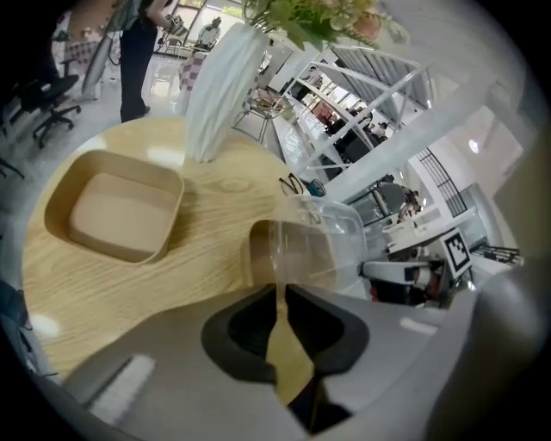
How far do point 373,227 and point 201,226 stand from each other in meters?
2.951

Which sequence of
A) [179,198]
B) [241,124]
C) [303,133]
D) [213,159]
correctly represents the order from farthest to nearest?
[303,133], [241,124], [213,159], [179,198]

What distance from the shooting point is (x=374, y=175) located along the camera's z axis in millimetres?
1164

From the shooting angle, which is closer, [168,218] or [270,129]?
[168,218]

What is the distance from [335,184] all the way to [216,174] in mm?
1493

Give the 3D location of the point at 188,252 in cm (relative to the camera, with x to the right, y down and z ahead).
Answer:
(-11.1, 4.0, 13.8)

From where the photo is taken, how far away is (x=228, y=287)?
0.148 metres

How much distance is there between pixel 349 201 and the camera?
75.41 inches

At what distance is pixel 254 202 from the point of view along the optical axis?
0.234 m

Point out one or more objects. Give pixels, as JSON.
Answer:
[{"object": "clear lid", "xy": [320, 238]}]

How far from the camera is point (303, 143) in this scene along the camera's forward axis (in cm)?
219.1

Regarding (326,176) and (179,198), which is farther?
(326,176)

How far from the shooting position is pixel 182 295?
0.373 feet

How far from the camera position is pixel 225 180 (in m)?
0.217

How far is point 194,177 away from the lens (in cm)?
18.3

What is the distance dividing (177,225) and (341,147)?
2.320 metres

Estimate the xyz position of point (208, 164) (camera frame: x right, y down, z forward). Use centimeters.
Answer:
(-12.7, -10.0, 20.8)

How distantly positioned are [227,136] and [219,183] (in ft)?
0.502
